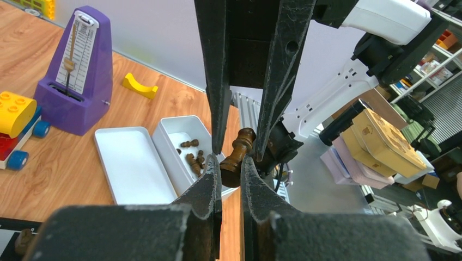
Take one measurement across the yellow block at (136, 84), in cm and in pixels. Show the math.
Real span ≈ 7.8 cm
Edges: (124, 78), (155, 93)
Apparent span = √((155 - 124)² + (93 - 78)²) = 34 px
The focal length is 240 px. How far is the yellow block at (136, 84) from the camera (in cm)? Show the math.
Distance from the camera = focal length · real span / apparent span = 240 · 7.8 / 34 = 55.1 cm
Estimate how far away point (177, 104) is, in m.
0.622
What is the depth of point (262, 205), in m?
0.074
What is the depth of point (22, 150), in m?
0.352
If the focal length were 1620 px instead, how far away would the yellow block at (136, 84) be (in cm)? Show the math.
Distance from the camera = focal length · real span / apparent span = 1620 · 7.8 / 34 = 371.6 cm
